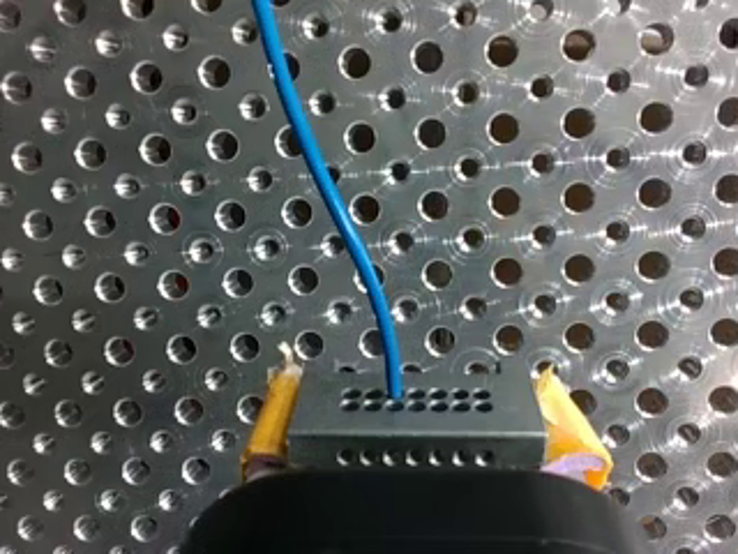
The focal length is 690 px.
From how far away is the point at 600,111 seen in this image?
0.612 feet

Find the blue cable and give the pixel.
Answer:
(340, 208)

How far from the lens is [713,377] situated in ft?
0.64

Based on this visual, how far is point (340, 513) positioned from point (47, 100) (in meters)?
0.18

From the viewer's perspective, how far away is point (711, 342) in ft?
0.63

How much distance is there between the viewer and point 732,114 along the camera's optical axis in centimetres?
18.2

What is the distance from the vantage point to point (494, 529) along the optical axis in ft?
0.24

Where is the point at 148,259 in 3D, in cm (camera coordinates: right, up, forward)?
(-6.6, 0.5, 21.4)

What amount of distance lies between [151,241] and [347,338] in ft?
0.21

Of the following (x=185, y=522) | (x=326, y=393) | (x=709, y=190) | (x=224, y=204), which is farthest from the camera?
(x=185, y=522)

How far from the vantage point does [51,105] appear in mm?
210

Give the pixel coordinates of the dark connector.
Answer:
(416, 425)

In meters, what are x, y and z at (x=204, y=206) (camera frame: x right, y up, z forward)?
(-0.048, 0.021, 0.208)

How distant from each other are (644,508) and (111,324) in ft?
0.56

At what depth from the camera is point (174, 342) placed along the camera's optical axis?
0.716 ft

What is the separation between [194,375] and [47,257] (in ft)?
0.19

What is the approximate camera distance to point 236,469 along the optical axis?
22.2 centimetres

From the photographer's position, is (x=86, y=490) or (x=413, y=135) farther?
(x=86, y=490)

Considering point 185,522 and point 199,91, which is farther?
point 185,522
